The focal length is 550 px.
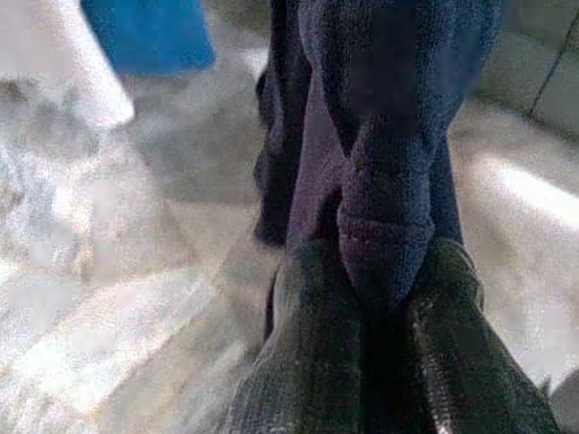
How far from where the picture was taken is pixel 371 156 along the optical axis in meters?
0.072

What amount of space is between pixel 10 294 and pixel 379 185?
97.2 cm

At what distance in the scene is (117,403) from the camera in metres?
0.806

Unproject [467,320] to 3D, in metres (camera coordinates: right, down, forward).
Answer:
(0.022, 0.013, 0.065)

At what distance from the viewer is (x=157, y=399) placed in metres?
0.809

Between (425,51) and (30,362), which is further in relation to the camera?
(30,362)

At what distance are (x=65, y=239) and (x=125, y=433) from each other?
0.369m

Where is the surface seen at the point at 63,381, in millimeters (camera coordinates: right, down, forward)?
(-336, 246, 827)

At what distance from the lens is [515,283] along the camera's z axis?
0.941 meters

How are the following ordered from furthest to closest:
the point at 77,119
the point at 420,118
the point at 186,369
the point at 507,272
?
the point at 77,119, the point at 507,272, the point at 186,369, the point at 420,118

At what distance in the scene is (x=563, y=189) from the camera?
1076mm

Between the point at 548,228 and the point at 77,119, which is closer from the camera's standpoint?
the point at 548,228

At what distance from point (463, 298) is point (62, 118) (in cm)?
120.6

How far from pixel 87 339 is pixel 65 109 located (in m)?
0.536

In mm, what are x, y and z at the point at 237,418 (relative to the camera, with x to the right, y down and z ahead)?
(-6, 24, 63)

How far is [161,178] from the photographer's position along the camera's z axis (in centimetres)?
106.1

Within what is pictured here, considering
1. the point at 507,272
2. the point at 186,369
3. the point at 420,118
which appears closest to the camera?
the point at 420,118

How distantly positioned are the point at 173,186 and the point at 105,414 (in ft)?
1.409

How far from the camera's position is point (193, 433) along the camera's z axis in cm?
78.2

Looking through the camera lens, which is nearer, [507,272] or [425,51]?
[425,51]

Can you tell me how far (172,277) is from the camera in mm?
933

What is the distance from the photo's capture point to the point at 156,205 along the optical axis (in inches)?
40.18

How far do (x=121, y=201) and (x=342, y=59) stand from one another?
99.9 cm
